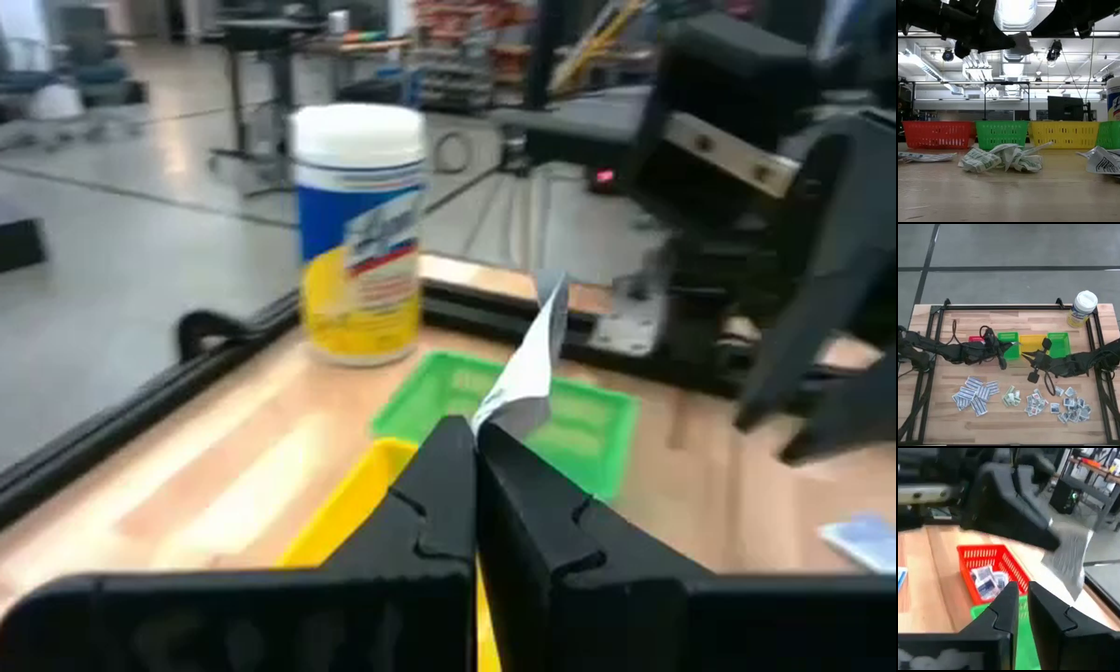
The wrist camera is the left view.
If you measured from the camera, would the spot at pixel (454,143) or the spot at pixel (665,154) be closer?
The spot at pixel (665,154)

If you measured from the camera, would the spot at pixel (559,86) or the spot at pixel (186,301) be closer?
The spot at pixel (559,86)

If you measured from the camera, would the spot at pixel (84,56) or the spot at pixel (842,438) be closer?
The spot at pixel (842,438)

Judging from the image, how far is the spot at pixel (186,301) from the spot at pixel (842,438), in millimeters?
About 2708 mm

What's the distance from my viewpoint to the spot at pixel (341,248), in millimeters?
About 489 mm

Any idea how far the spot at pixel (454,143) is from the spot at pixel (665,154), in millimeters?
About 4873 mm

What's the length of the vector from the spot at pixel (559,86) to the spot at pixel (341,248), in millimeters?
About 644 mm

